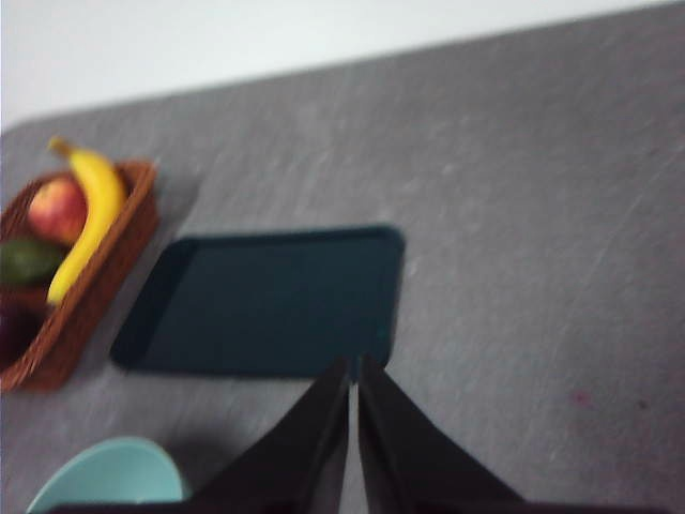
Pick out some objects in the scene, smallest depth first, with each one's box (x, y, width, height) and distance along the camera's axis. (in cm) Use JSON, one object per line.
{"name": "light green bowl", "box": [28, 437, 160, 77], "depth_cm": 34.8}
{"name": "brown basket", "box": [0, 161, 158, 231], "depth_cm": 42.8}
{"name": "dark purple fruit", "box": [0, 303, 41, 68], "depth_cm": 48.8}
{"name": "green avocado", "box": [0, 237, 65, 49], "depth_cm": 51.1}
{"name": "yellow banana", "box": [47, 137, 79, 167], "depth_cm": 53.3}
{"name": "red apple", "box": [28, 177, 60, 68], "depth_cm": 53.9}

